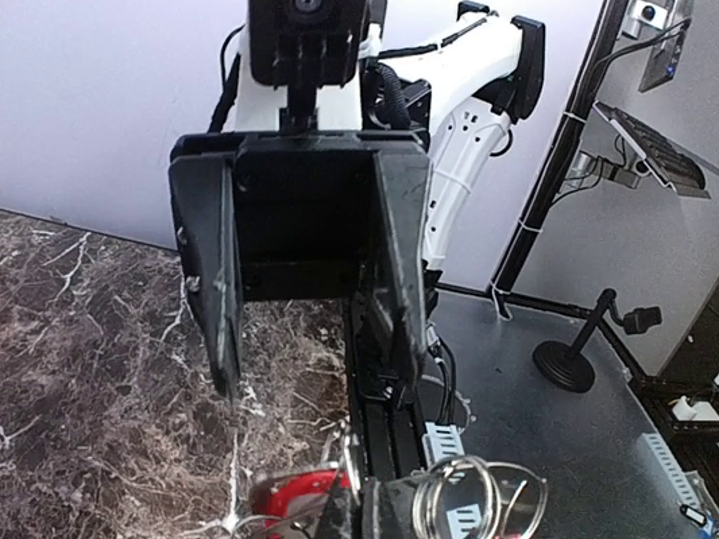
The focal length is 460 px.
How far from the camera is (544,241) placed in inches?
35.70

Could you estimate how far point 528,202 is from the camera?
742mm

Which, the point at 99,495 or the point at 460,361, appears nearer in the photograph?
the point at 99,495

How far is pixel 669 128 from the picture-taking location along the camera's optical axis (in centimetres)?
86.8

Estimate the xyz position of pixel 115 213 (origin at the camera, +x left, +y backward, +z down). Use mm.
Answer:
(411, -703, -93)

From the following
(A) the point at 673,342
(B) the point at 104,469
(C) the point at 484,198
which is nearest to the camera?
(B) the point at 104,469

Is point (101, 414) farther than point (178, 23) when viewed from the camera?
No

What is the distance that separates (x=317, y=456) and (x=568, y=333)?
1.857 feet

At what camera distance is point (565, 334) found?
783mm

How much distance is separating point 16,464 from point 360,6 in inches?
16.66

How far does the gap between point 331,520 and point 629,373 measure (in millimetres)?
818

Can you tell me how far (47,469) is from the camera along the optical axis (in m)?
0.31

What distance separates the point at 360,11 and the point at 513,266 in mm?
726

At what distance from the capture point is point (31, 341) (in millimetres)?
418

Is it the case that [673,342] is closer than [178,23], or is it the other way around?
[178,23]

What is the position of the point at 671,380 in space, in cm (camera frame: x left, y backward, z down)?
(-56.3, -69.2, 20.4)

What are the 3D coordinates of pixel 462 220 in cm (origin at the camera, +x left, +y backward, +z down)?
(-17.2, -76.0, -8.2)

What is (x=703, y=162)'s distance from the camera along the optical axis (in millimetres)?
921

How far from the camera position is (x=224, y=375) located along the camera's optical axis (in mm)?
112

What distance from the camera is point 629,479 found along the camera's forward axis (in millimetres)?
492

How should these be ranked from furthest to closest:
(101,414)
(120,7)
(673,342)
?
1. (673,342)
2. (120,7)
3. (101,414)

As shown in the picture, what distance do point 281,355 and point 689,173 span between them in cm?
80.4

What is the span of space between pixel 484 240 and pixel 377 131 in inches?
25.04
